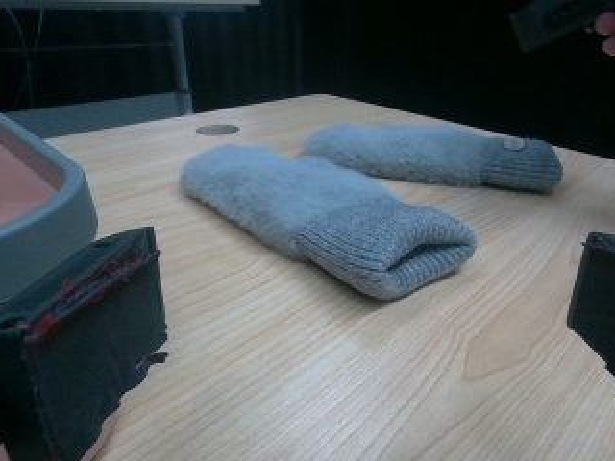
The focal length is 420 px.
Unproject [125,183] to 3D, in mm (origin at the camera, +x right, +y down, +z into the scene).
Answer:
(-149, -39, 349)

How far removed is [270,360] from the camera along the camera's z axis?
0.582ft

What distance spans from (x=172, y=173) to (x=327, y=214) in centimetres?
18.8

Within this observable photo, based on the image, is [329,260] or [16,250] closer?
[16,250]

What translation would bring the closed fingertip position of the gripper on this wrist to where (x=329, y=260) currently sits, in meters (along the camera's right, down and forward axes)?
(-0.003, 0.008, 0.101)

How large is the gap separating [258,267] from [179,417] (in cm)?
10.0

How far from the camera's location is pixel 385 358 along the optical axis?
0.178 meters

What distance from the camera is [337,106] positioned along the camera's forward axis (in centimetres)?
61.1

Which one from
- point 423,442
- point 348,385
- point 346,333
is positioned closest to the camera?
point 423,442

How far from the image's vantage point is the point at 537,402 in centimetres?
15.6

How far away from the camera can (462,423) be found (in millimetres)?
149

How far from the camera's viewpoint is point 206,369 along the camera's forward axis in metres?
0.173

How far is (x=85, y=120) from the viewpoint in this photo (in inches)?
37.84

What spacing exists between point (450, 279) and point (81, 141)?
407mm

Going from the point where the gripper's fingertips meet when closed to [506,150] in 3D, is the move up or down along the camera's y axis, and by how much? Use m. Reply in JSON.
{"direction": "up", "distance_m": 0.073}

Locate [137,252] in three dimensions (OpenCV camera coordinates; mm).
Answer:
(-31, 4, 78)

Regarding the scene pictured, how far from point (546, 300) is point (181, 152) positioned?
34.3cm

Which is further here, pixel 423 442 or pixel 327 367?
pixel 327 367

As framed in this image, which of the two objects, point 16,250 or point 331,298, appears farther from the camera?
point 331,298

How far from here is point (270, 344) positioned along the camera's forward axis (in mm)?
186

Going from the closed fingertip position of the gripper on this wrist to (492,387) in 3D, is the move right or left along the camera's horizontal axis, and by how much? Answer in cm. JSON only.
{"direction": "right", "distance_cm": 5.9}

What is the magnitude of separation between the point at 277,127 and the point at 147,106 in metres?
0.692

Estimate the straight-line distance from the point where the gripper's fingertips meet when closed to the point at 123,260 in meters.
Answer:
0.061

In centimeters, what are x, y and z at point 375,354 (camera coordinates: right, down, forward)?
(3.0, 5.4, 18.0)

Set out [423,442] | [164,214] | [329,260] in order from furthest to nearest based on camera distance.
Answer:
[164,214], [329,260], [423,442]

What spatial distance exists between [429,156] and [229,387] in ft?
0.835

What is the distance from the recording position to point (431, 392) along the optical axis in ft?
0.528
